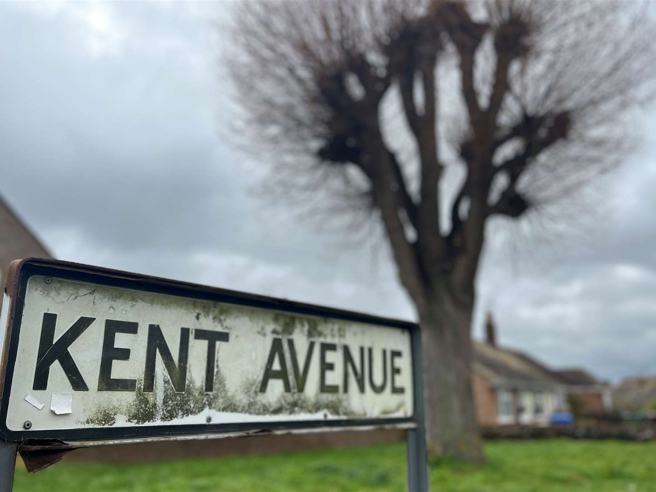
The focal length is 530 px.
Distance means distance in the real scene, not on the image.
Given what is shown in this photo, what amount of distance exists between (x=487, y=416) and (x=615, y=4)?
24.3 metres

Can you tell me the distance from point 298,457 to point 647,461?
788 cm

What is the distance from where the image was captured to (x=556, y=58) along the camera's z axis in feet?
35.1

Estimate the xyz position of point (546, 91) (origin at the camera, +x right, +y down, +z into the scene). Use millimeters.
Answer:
(4515, -3178, 10809)

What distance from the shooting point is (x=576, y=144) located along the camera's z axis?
37.4 ft

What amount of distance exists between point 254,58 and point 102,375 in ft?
35.0

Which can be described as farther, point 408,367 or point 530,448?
point 530,448

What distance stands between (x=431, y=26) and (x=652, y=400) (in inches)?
2236

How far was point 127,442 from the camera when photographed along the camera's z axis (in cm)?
160

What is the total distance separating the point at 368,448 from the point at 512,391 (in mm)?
19087

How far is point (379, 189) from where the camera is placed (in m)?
11.0

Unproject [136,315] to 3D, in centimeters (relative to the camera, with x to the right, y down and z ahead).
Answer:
(-63, 23, 175)

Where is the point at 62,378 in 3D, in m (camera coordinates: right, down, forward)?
(-0.77, 0.39, 1.54)

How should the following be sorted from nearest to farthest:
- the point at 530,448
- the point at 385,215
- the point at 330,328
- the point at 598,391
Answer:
the point at 330,328, the point at 385,215, the point at 530,448, the point at 598,391

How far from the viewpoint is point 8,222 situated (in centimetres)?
1982

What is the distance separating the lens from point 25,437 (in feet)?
4.77

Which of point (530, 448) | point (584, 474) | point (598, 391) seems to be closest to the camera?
point (584, 474)

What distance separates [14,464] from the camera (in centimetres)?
147

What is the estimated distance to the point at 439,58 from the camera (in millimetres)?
11738

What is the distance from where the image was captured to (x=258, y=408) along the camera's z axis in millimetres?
1978

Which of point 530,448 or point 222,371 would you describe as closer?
point 222,371

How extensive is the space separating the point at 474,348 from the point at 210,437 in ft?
119

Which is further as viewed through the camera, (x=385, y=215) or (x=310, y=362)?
(x=385, y=215)
